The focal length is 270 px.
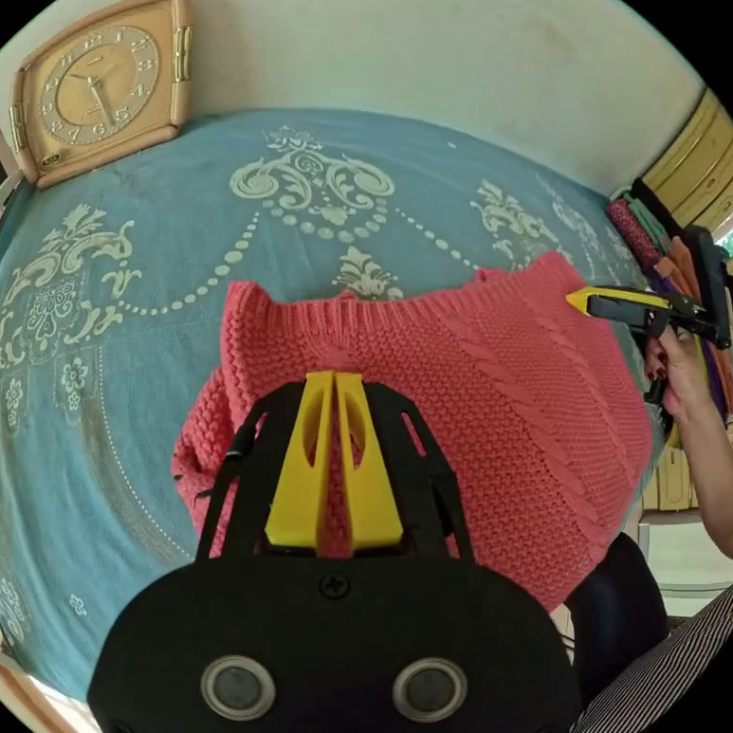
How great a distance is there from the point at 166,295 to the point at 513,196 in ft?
2.330

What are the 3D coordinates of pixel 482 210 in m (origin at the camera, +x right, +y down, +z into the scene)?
(0.223, -0.290, 0.430)

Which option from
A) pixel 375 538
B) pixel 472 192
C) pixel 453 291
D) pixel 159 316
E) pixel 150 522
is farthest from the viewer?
pixel 472 192

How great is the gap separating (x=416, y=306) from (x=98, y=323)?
1.134ft

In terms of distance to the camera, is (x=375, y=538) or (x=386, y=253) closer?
(x=375, y=538)

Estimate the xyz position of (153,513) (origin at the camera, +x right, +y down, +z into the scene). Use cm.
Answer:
(-17.6, 12.2, 15.2)

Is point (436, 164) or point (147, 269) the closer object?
point (147, 269)

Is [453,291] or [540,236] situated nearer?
[453,291]

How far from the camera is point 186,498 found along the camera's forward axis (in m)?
0.141

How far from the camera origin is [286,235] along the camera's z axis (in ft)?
0.944

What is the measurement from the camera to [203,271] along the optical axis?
0.795 feet

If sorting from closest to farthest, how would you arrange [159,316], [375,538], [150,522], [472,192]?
[375,538]
[150,522]
[159,316]
[472,192]

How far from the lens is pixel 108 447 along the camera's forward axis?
0.157m

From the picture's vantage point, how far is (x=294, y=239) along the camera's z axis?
0.288 metres

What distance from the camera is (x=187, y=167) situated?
29.3cm

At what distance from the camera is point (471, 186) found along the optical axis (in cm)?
45.9

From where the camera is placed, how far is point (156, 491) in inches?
6.29

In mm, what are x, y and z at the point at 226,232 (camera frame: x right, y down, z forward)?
(-163, -165, 268)

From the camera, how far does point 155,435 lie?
176 millimetres

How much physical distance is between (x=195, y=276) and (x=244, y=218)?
10.4cm

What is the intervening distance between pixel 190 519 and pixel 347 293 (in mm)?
253

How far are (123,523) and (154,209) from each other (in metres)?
0.388
